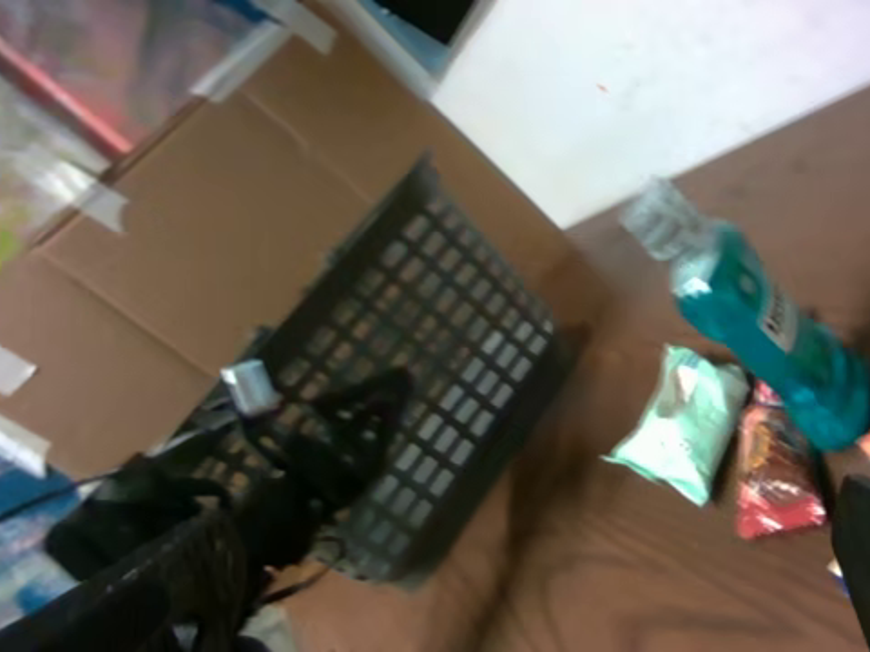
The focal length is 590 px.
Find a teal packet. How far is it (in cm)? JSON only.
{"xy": [675, 446], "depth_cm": 38.0}
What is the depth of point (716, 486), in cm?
37.1
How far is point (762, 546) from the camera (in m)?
0.315
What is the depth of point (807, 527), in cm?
30.0
